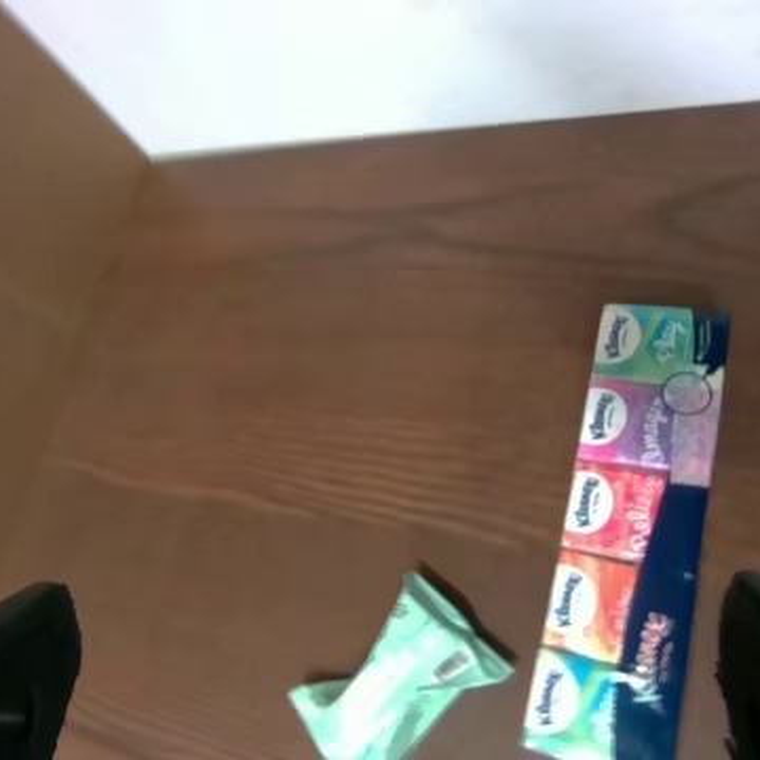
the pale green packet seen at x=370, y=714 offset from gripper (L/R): 1mm to the right
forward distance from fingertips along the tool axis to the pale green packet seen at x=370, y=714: 210mm
